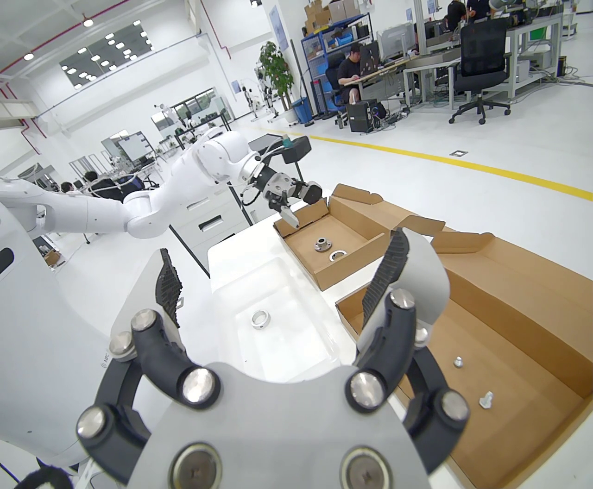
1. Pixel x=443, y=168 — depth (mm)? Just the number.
2042
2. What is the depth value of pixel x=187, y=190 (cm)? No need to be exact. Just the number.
53
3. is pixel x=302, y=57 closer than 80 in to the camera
nope
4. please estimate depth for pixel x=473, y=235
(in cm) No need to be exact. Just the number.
51
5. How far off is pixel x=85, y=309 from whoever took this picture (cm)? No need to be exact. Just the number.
242
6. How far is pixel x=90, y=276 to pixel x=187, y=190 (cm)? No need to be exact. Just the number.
368
